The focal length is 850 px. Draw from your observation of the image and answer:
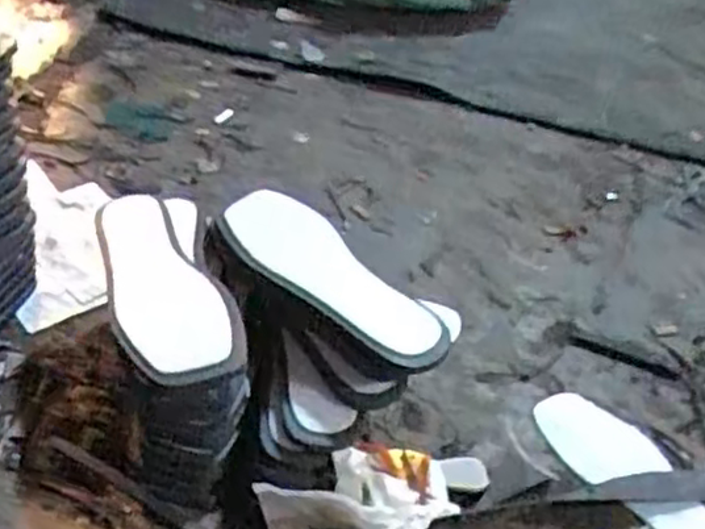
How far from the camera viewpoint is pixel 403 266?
1016 mm

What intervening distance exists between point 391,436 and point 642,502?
230 millimetres

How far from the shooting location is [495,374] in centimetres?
87.4

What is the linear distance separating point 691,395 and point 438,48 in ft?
2.27

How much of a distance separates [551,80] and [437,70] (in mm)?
172

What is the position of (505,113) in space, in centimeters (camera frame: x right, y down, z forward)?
(22.4, -22.1, 124.2)

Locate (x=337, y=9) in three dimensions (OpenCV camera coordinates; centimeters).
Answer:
(-2.6, -42.8, 141.7)

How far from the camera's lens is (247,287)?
0.75m

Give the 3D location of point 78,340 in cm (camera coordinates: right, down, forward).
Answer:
(-27.4, 7.6, 84.2)

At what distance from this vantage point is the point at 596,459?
2.629ft

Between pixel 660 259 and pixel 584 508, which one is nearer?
pixel 584 508

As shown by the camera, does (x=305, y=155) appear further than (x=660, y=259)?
Yes

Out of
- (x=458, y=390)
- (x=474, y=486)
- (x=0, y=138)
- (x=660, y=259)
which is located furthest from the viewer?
(x=660, y=259)

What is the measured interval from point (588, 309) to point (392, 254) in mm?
236

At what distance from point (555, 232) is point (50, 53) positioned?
84.2 centimetres

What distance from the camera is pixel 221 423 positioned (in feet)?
2.26

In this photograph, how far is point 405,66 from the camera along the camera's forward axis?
131.5 cm

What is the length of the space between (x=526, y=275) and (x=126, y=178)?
50.8 centimetres

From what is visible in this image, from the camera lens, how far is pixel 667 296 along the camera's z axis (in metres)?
0.97

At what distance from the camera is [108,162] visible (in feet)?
3.56

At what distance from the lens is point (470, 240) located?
104.7 cm

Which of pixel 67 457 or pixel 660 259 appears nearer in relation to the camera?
pixel 67 457

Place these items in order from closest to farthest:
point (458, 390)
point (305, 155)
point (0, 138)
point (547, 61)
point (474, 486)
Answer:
point (0, 138), point (474, 486), point (458, 390), point (305, 155), point (547, 61)
